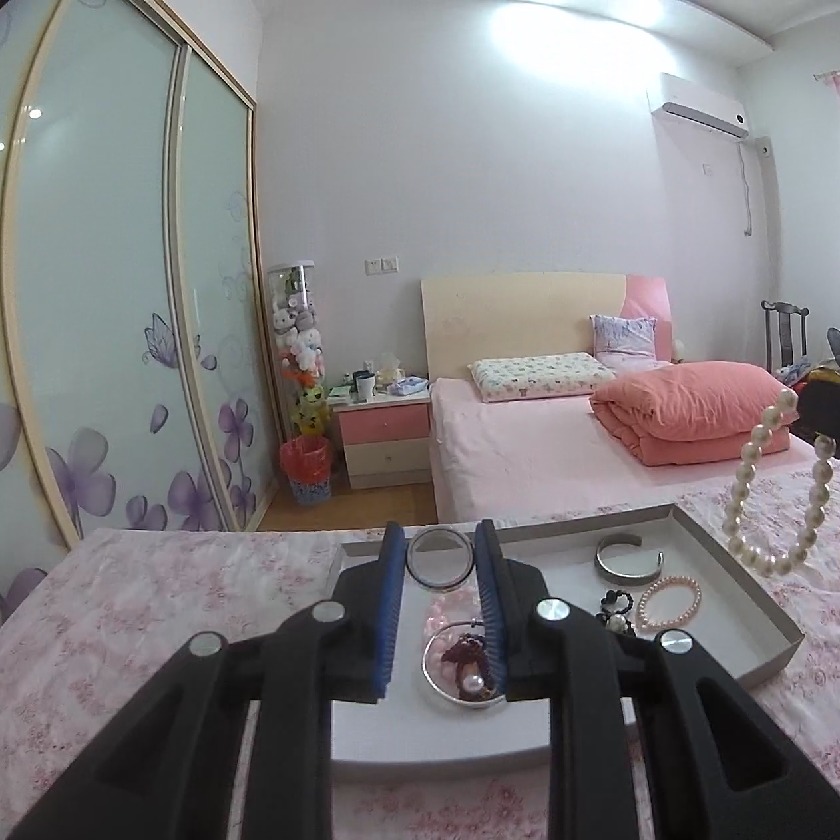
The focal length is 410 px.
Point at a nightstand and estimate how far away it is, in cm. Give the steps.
Position in the image: (384, 436)
Edges: (379, 394), (388, 485)
Size in pixels = √((388 − 379)² + (485 − 394)²) = 91 px
Real size ≈ 46.4 cm
Depth = focal length × real size / size in pixels = 410 × 46.4 / 91 = 209.1 cm
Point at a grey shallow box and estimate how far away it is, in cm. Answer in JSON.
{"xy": [414, 731], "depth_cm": 19.9}
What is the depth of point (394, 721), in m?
0.21
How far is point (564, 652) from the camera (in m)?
0.07
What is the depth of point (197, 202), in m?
1.25
